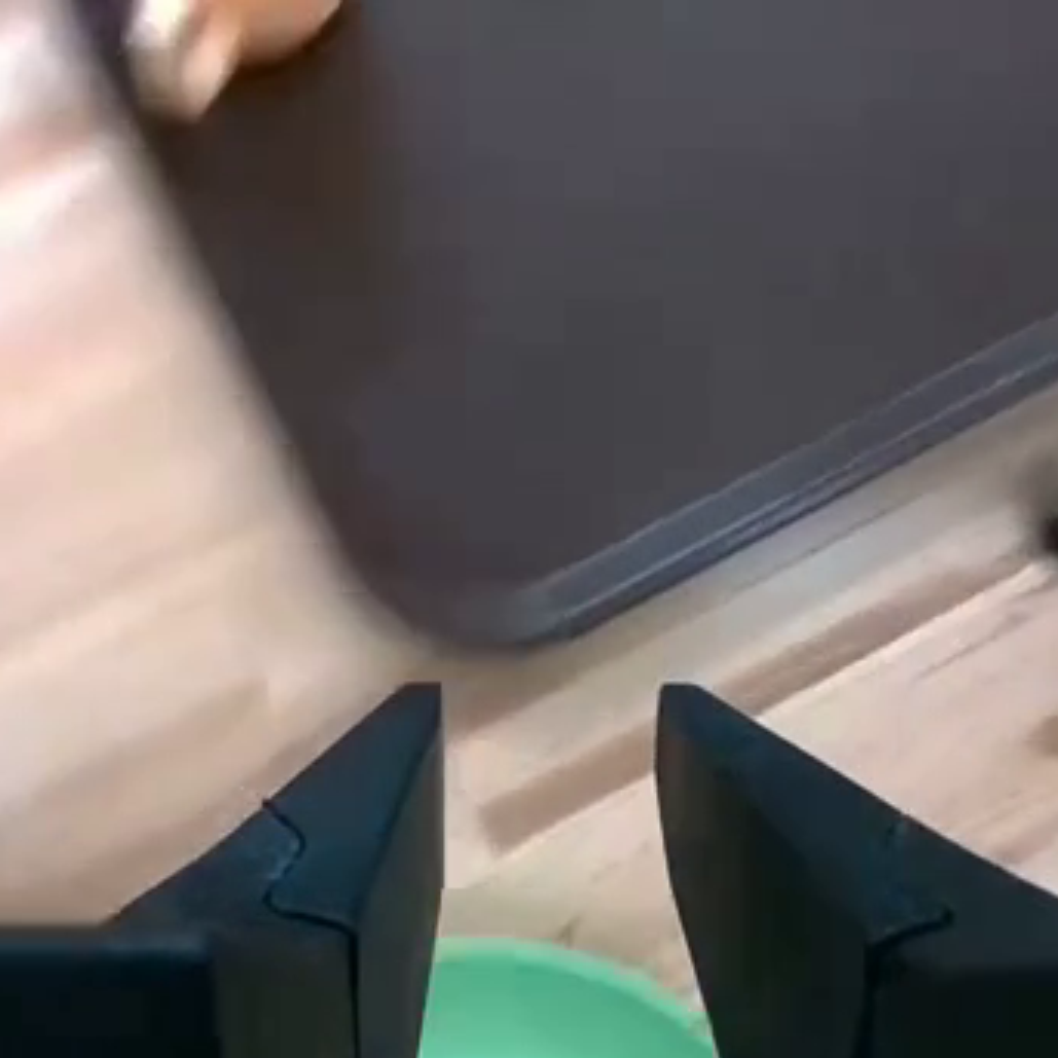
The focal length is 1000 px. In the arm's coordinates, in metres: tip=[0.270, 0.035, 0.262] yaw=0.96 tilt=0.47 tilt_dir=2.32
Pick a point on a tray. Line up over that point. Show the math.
Tray: at (655, 251)
Spot straight below the gripper: (429, 693)
Offset right in the picture ~ 0.087 m
Offset up in the picture ~ 0.171 m
Picture right, in the arm's axes = (cos(yaw), sin(yaw)) = (cos(0.96), sin(0.96)) = (0.574, 0.819)
Picture up, in the arm's axes = (-sin(yaw), cos(yaw)) = (-0.819, 0.574)
Move = offset right * picture right + offset up * picture up = 0.087 * (0.574, 0.819) + 0.171 * (-0.819, 0.574) = (-0.090, 0.169) m
Goal = tip + move = (0.270, 0.035) + (-0.090, 0.169) = (0.180, 0.204) m
Distance to move = sqrt((-0.090)**2 + 0.169**2) = 0.191 m
Lined up already (within 0.02 m)? 0.191 >= 0.02, so no
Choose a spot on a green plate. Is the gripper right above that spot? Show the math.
Green plate: at (559, 1031)
Spot straight below the gripper: (429, 693)
Offset right in the picture ~ 0.045 m
Offset up in the picture ~ -0.119 m
Picture right, in the arm's axes = (cos(yaw), sin(yaw)) = (cos(0.96), sin(0.96)) = (0.574, 0.819)
Picture up, in the arm's axes = (-sin(yaw), cos(yaw)) = (-0.819, 0.574)
Move = offset right * picture right + offset up * picture up = 0.045 * (0.574, 0.819) + (-0.119) * (-0.819, 0.574) = (0.123, -0.031) m
Goal = tip + move = (0.270, 0.035) + (0.123, -0.031) = (0.393, 0.004) m
Distance to move = sqrt(0.123**2 + (-0.031)**2) = 0.127 m
Lined up (within 0.02 m)? 0.127 >= 0.02, so no
